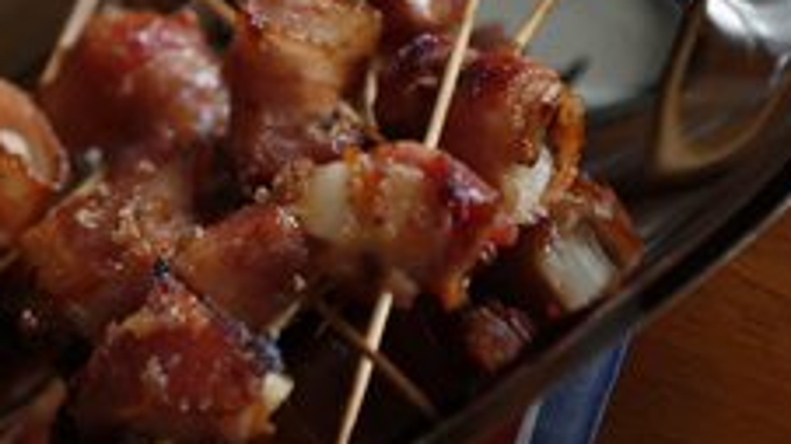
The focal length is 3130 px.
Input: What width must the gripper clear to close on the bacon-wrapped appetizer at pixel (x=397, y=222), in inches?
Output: 1.0
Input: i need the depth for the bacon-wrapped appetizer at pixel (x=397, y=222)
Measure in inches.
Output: 20.7
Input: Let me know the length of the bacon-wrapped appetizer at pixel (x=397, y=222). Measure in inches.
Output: 1.6
